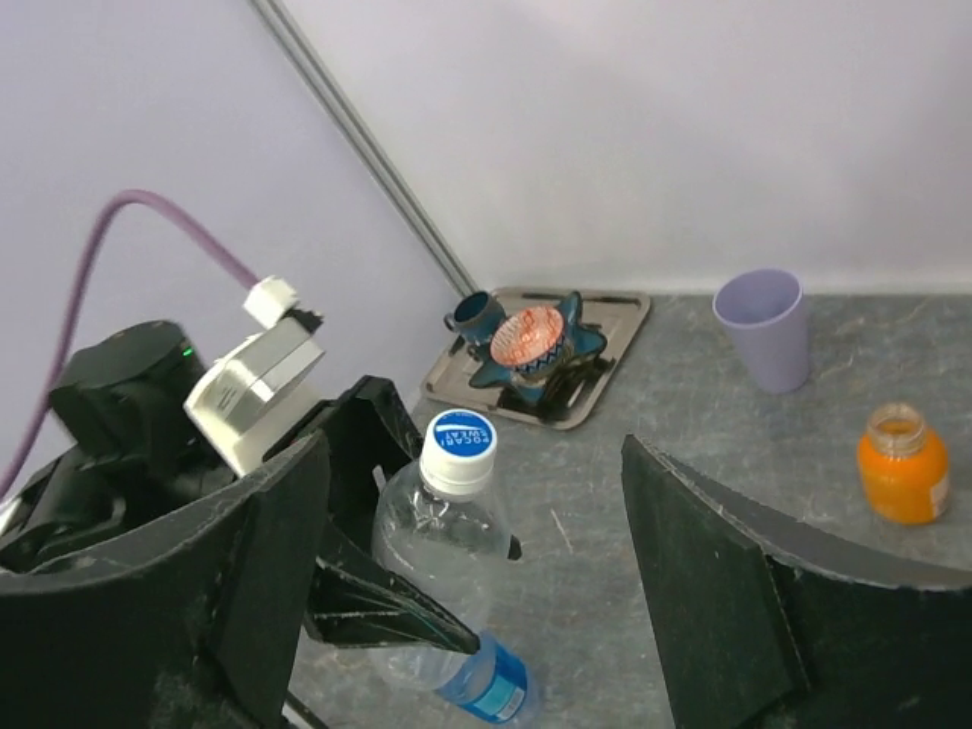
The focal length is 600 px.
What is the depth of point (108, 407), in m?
0.29
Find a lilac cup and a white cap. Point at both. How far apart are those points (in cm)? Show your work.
Lilac cup: pixel (761, 307), depth ≈ 65.8 cm
White cap: pixel (457, 456), depth ≈ 23.7 cm
Gap across the image ≈ 33.6 cm
Depth gap = 65.8 - 23.7 = 42.1 cm
Total distance = √(gap across the image² + depth gap²) = √(33.6² + 42.1²) = 53.9 cm
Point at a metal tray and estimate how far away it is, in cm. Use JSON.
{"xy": [618, 312], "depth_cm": 90.2}
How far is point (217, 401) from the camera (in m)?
0.25
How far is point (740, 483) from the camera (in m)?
0.62
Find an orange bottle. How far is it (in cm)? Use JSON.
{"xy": [902, 456], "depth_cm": 47.0}
